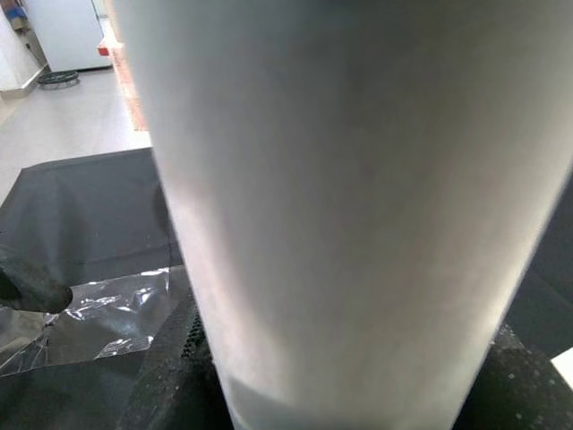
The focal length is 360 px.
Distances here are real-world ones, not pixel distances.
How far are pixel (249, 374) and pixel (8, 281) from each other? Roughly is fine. Roughly 15 cm.
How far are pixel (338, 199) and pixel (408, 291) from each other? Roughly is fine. Roughly 2 cm.
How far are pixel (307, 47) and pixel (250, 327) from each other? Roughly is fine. Roughly 4 cm.
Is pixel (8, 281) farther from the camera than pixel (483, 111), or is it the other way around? Pixel (8, 281).
